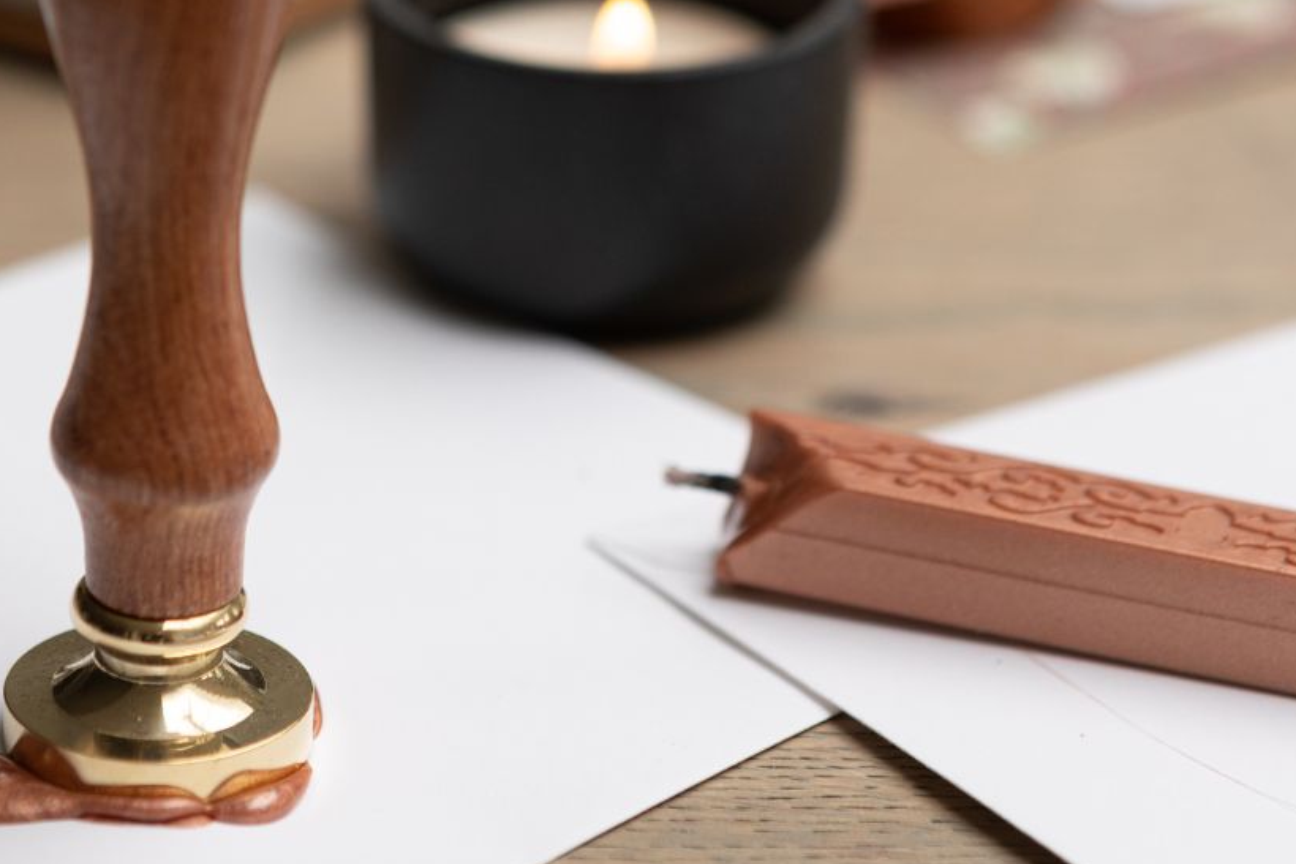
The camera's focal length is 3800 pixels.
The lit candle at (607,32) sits 16 inches from the camera.
